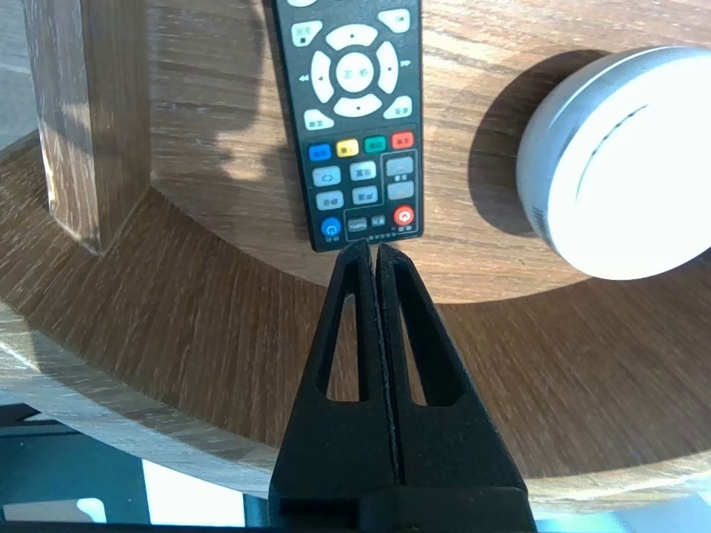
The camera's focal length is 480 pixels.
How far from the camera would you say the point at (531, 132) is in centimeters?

17.9

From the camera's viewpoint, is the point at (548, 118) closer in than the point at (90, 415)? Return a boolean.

false

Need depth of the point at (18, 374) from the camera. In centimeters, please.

10.6

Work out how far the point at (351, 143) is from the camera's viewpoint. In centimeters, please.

18.0

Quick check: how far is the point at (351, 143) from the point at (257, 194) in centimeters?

4.8

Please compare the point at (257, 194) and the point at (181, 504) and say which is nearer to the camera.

point at (257, 194)

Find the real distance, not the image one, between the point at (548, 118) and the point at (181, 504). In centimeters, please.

26.7

